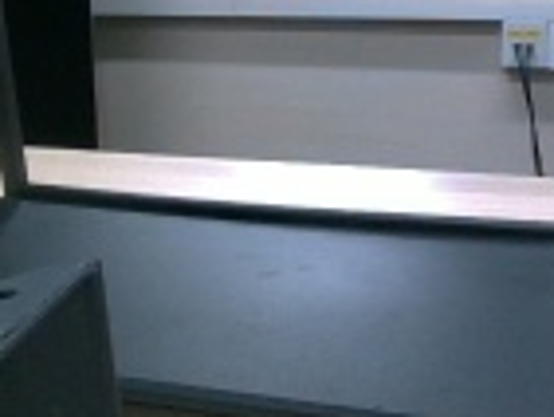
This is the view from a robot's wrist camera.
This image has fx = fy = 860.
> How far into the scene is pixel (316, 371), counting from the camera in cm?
around 27.3 centimeters
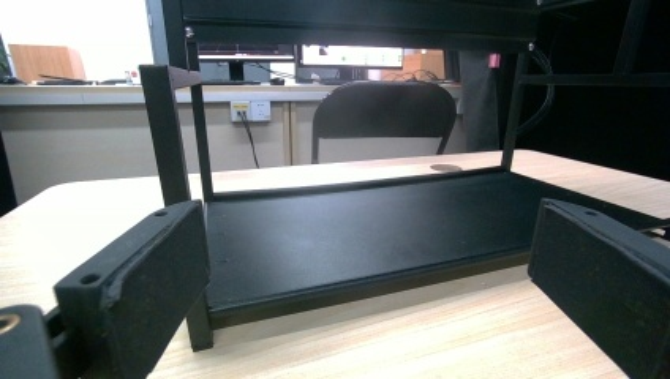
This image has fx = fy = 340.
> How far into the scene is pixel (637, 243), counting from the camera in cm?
around 6.8 centimeters
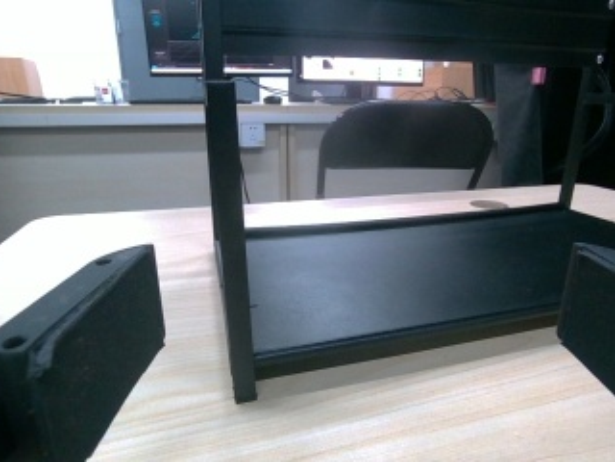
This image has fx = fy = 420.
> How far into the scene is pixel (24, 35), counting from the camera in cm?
around 315.3 centimeters
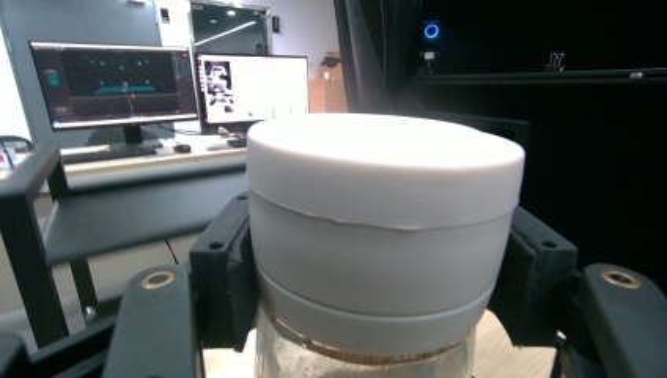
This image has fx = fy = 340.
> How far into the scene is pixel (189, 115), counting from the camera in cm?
around 174.8 centimeters
